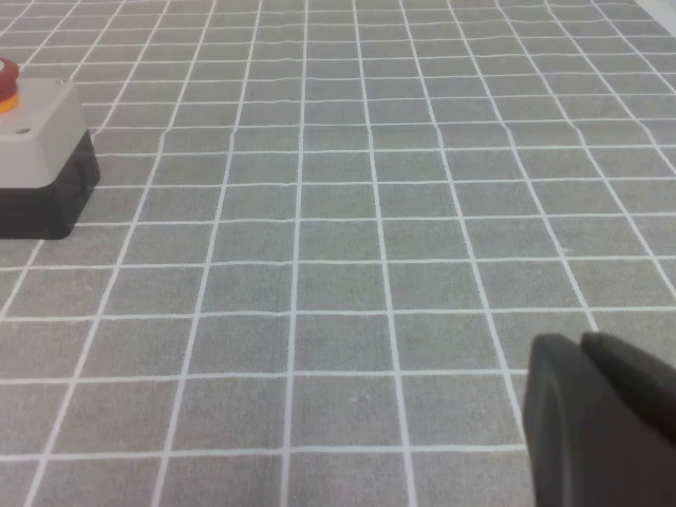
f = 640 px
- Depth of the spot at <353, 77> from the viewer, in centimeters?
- 52 cm
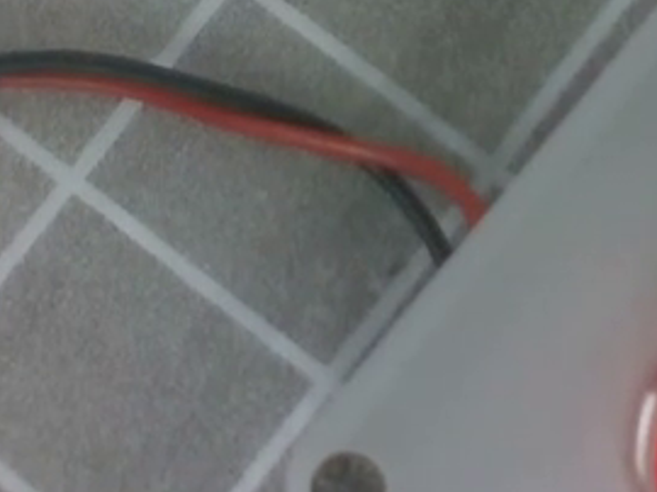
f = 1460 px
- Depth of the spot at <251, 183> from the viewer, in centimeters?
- 22 cm
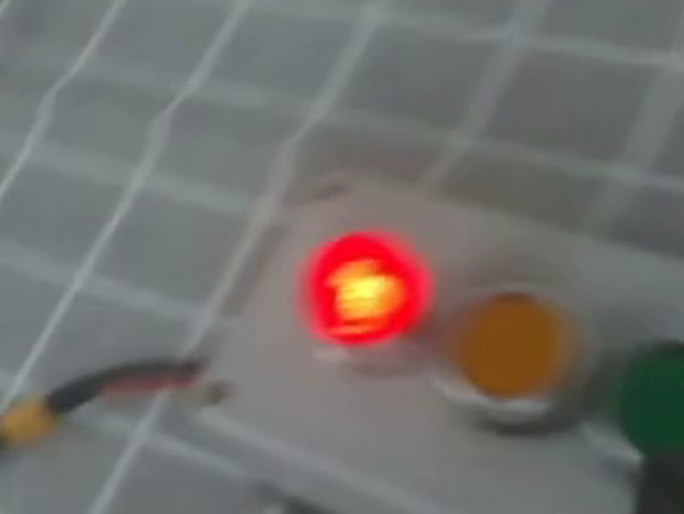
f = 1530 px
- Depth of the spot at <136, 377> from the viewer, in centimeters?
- 44 cm
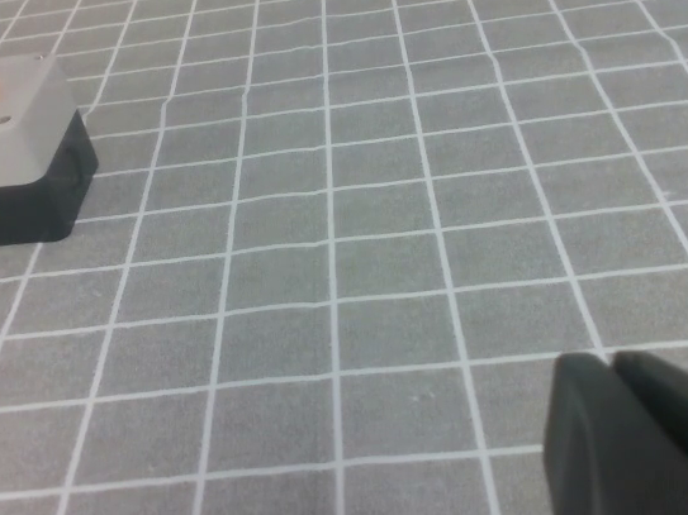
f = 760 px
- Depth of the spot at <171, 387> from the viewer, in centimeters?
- 30 cm
